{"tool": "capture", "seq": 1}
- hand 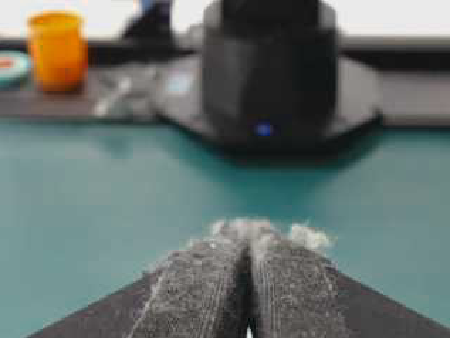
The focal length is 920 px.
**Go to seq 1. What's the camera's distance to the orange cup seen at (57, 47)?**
about 96.0 centimeters

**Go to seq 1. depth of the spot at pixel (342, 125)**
about 86.3 centimeters

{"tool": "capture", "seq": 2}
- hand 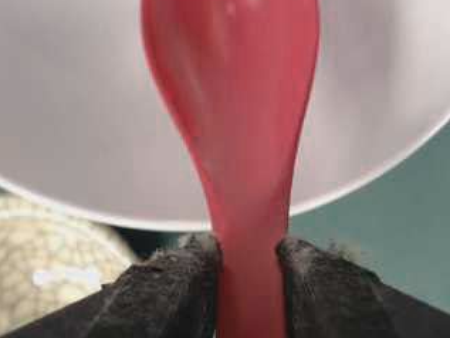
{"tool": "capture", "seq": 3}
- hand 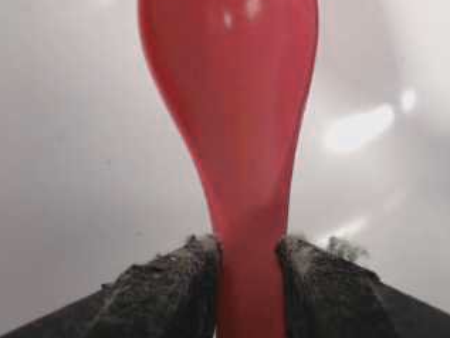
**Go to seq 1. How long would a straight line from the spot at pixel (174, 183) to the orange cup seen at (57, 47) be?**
about 25.1 centimeters

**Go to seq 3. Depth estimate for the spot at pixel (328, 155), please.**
about 25.5 centimeters

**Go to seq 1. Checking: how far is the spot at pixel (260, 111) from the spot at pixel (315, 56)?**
about 7.2 centimeters

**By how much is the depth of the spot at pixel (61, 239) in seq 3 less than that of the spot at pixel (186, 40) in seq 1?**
82.8 centimeters

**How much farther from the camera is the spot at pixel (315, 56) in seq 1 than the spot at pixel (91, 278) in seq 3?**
59.9 centimeters

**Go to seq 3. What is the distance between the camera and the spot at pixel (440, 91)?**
about 23.2 centimeters

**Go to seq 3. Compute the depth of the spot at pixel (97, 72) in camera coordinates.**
about 24.6 centimeters

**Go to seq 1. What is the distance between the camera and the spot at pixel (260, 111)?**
about 85.9 centimeters

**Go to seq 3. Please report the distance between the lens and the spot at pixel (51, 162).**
about 24.6 centimeters

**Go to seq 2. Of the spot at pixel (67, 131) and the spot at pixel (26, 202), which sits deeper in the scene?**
the spot at pixel (26, 202)

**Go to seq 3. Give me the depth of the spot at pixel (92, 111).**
about 24.9 centimeters

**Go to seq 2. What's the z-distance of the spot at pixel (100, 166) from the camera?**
about 24.3 centimeters

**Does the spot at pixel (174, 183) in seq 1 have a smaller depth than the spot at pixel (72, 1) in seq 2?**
no

